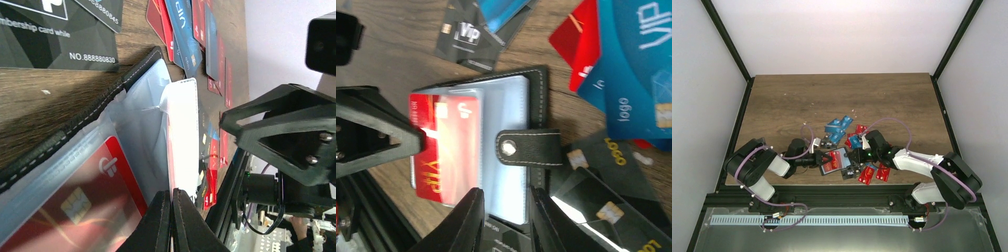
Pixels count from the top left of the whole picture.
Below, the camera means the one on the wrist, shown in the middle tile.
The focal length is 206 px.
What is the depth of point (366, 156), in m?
0.153
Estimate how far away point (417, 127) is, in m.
0.154
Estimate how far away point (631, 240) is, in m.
0.100
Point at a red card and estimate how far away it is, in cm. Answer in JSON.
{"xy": [449, 152], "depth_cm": 14.7}
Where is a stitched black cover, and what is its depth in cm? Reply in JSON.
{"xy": [540, 100], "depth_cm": 12.9}
